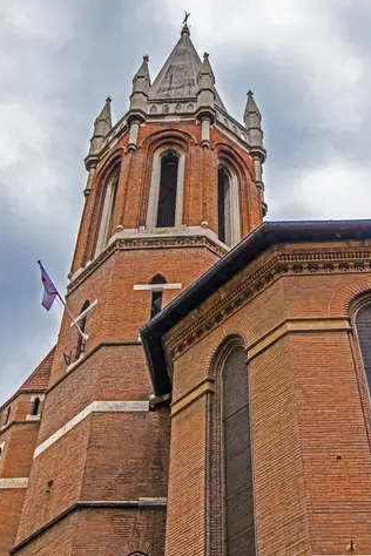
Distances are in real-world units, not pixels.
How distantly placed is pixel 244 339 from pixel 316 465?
10.7 ft

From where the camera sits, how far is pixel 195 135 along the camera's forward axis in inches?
1059

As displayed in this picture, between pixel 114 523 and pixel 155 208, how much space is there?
11.4 m

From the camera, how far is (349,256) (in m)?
13.2

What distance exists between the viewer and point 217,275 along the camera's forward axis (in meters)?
14.1

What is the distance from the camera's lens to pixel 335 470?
10.3m

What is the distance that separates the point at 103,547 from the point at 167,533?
3308mm

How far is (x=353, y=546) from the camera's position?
9.45 metres

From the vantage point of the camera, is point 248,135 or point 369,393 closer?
point 369,393

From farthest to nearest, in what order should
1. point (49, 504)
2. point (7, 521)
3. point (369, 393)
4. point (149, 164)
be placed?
point (149, 164) → point (7, 521) → point (49, 504) → point (369, 393)

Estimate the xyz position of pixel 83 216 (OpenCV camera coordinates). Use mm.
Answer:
(-3560, -2162, 26727)

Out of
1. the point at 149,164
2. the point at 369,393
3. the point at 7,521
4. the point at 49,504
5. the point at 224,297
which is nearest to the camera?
the point at 369,393

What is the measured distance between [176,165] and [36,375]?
865 cm

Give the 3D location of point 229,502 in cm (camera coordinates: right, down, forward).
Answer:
(68, 347, 1183)

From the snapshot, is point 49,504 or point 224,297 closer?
point 224,297

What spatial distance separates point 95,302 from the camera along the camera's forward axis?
2139 centimetres

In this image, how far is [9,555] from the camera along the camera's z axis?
17.9m

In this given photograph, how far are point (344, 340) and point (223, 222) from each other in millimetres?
14203

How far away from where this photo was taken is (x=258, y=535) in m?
10.6

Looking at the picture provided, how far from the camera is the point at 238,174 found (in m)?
27.8

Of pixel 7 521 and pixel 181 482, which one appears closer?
pixel 181 482

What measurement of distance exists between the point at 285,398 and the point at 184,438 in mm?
2553

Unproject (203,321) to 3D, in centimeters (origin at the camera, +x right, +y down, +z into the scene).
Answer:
(34, 83, 1440)
